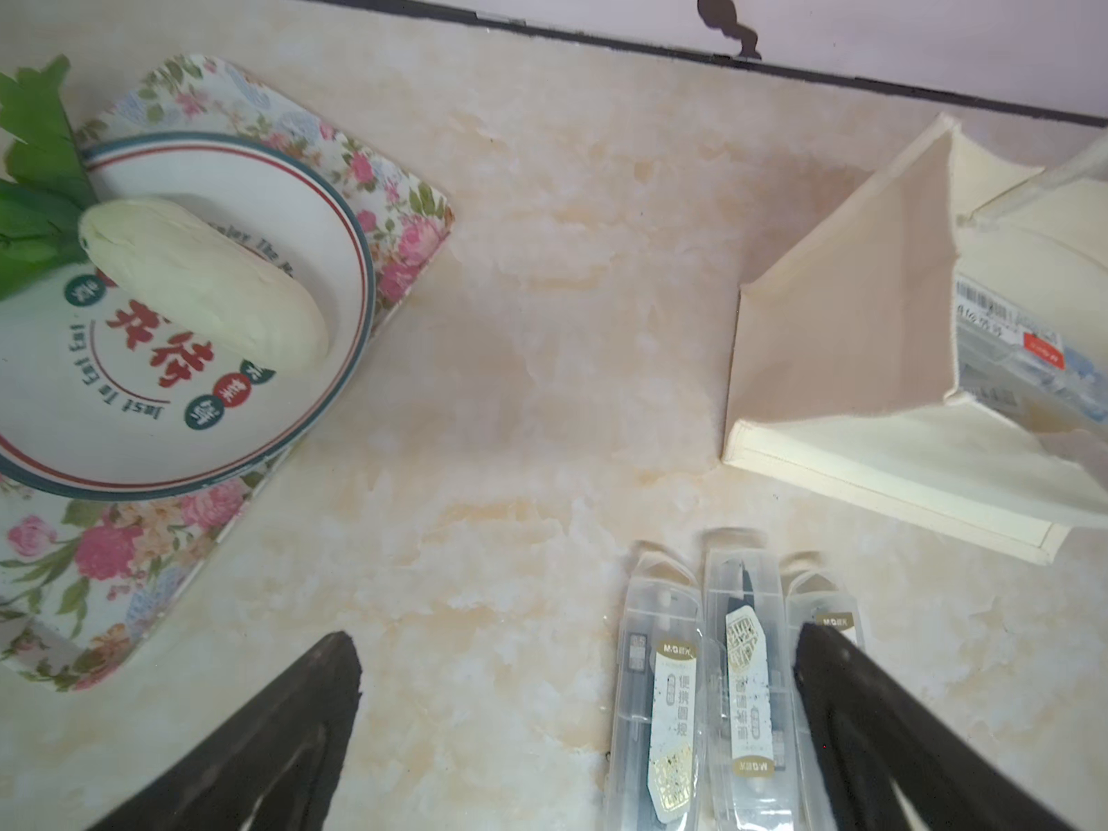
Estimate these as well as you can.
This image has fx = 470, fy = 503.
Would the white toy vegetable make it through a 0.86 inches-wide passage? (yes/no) No
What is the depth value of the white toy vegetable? The depth at the white toy vegetable is 8.6 inches.
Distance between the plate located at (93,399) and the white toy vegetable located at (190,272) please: The 3D distance between the plate located at (93,399) and the white toy vegetable located at (190,272) comes to 3.4 inches.
